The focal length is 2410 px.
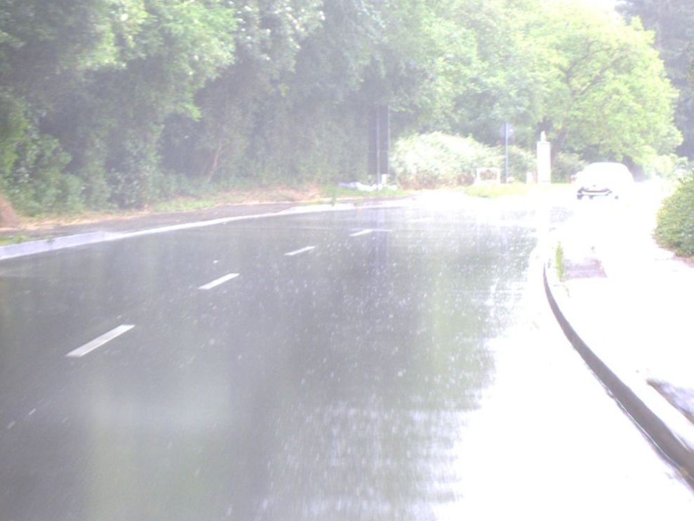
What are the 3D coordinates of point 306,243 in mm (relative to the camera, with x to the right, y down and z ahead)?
(-1165, -483, 70556)

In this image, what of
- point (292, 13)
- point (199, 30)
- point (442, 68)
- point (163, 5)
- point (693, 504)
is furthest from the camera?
point (442, 68)

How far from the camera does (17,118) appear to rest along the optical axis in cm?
4293

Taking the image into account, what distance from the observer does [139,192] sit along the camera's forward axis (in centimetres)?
5563

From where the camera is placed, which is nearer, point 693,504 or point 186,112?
point 693,504

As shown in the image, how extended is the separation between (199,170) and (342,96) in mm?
10763

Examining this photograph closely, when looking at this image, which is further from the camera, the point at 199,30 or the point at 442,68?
the point at 442,68

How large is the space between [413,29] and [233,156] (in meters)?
11.0

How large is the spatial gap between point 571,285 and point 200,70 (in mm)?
28854

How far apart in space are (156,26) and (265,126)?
15417 mm

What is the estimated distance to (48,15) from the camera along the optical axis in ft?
134

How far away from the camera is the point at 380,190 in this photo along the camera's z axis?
77796 millimetres

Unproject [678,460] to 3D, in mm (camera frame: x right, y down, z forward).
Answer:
(1712, 1021, 12597)

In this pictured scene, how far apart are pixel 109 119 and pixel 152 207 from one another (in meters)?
2.73

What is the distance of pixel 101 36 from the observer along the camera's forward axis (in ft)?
142

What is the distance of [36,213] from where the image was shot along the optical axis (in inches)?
1665

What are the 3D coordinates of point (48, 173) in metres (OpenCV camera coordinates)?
(-5.87, -1.70, 47.29)

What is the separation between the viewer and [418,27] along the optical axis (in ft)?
235

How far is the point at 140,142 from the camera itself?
54.7m

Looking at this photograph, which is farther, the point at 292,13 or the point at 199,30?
the point at 292,13

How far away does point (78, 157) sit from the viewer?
50.8 metres

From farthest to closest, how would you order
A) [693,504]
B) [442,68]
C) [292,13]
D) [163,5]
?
[442,68], [292,13], [163,5], [693,504]

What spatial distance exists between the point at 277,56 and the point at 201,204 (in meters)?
5.13
